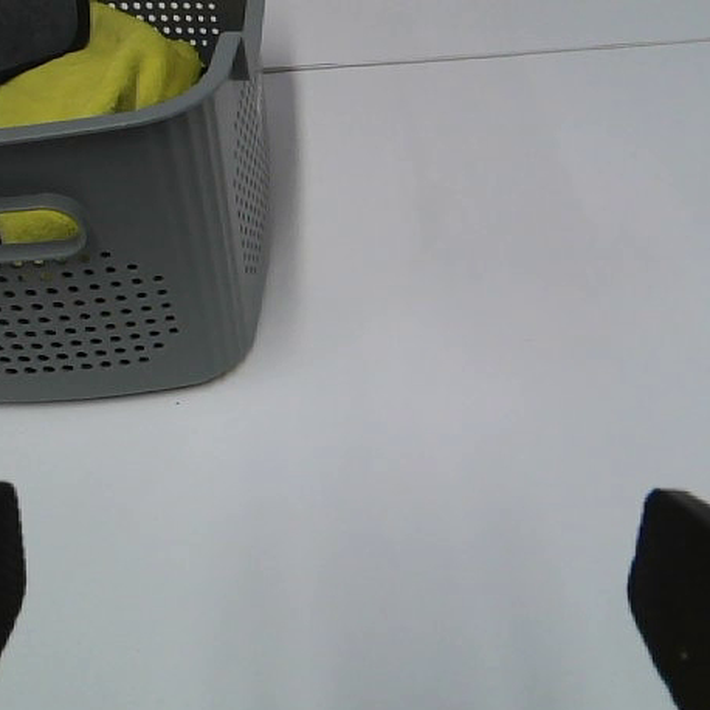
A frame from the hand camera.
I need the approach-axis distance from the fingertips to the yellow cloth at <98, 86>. 36.8 cm
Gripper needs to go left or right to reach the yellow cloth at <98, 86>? left
